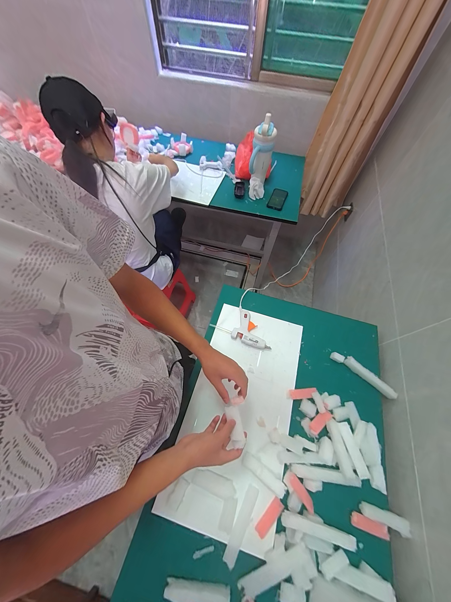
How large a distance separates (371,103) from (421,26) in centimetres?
27.2

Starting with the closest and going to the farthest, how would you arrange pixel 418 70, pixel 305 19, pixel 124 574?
pixel 124 574 → pixel 418 70 → pixel 305 19

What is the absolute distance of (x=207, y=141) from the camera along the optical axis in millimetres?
1329

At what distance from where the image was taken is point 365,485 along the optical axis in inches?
20.77

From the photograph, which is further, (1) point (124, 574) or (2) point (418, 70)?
(2) point (418, 70)

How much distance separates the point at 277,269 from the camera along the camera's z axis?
211.0 centimetres

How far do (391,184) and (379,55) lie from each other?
538mm

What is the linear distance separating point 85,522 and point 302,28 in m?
2.02

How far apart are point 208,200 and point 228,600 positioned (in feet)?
4.30

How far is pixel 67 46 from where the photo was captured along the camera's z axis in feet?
3.86

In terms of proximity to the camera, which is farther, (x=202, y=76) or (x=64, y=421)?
(x=202, y=76)

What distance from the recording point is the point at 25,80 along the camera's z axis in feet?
4.28

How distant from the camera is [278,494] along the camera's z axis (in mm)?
490

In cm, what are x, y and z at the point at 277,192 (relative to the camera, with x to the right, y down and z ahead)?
(27.7, -57.6, 106.6)

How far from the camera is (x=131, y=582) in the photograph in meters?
0.46

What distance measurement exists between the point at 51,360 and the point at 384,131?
69.69 inches

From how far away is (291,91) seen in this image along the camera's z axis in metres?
1.14

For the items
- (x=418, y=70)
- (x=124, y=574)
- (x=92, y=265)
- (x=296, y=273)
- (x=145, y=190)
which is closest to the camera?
(x=92, y=265)

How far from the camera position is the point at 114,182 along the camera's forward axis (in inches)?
26.38

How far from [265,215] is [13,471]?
1.10 m

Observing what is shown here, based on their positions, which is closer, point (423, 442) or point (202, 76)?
point (423, 442)

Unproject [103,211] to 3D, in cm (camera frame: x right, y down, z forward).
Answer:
(-17.3, -12.7, 28.4)

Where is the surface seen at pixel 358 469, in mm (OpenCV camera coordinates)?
(339, 427, 509)
